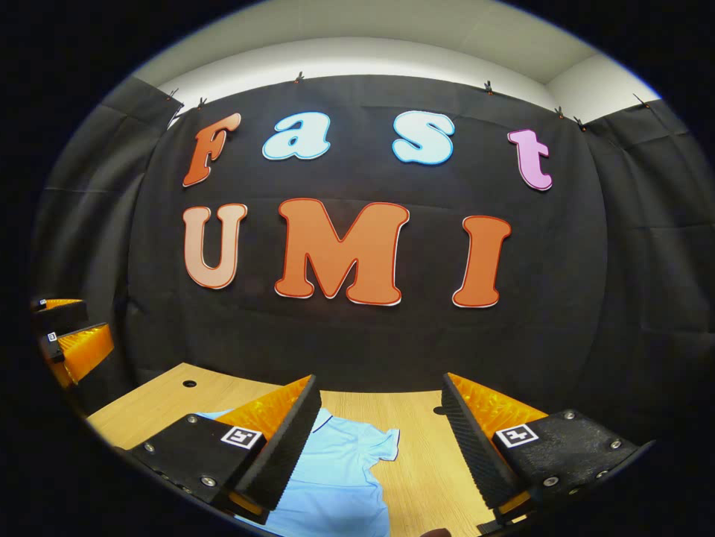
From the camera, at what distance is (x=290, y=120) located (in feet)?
2.108

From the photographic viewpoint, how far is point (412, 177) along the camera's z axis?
62.2 cm

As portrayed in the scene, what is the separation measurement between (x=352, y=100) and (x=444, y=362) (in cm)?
102.9

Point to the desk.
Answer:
(421, 462)

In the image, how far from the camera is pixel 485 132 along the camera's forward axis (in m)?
0.615

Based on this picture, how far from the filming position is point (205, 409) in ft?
1.462

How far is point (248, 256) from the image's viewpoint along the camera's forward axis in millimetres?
635

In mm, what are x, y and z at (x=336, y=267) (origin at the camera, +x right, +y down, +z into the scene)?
(-56, -3, 627)

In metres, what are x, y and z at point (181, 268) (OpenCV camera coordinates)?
(-0.595, -0.004, 0.644)

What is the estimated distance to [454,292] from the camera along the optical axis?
63.1 centimetres

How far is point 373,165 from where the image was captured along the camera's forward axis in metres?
0.626

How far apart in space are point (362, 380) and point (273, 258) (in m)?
0.492

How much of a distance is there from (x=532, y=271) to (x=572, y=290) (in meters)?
0.172

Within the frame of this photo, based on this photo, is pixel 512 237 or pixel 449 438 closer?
pixel 449 438

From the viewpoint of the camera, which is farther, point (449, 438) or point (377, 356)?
point (377, 356)

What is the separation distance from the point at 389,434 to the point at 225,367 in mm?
590

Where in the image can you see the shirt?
(339, 470)

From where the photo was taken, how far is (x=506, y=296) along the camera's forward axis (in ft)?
2.067
